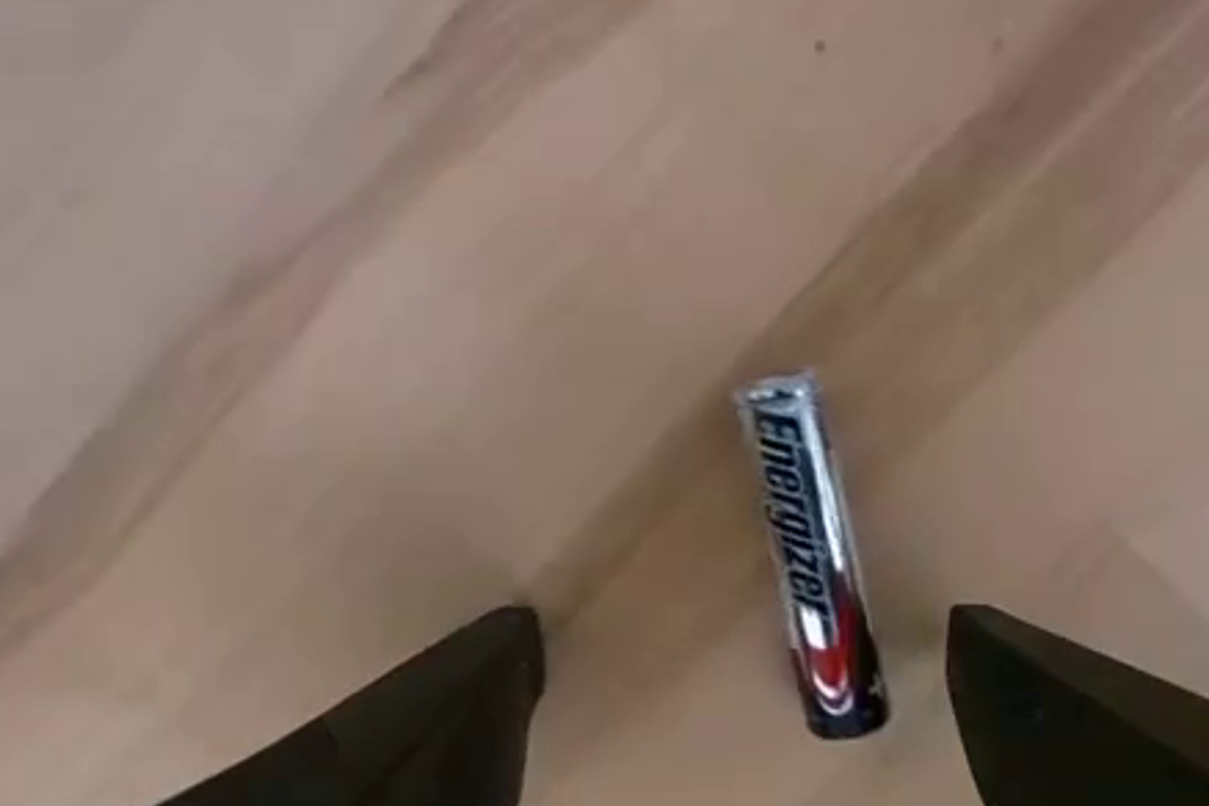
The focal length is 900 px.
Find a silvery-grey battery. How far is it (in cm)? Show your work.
Location: (840, 674)
Edges: (775, 379), (852, 735)
Span in pixels = √((852 − 775)² + (735 − 379)²) = 364 px
Physical span ≈ 3.6 cm
Distance from the camera = focal length × physical span / span in pixels = 900 × 3.6 / 364 = 8.9 cm
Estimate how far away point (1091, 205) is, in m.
0.08
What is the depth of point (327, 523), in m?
0.09
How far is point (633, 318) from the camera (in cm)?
8.2
